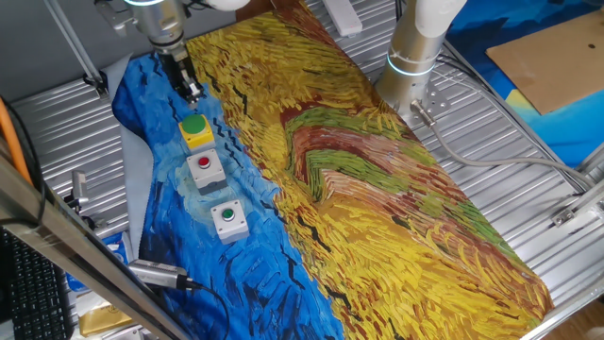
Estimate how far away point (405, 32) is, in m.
1.014
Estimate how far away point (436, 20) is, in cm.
94.6
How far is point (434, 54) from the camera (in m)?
1.054
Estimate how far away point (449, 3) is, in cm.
91.4
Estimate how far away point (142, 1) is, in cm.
74.0
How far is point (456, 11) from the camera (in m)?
0.946
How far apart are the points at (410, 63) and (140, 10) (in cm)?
63.1
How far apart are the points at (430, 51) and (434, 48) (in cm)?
1.0
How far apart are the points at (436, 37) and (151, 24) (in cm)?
62.1
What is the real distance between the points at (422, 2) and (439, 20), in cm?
7.1
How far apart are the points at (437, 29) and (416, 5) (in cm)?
8.9
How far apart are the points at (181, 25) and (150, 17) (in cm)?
6.2
